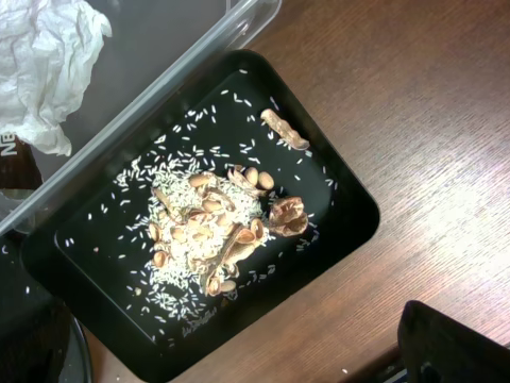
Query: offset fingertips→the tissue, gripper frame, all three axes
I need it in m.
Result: 0.157 m to the left; 0.062 m up; 0.185 m forward.
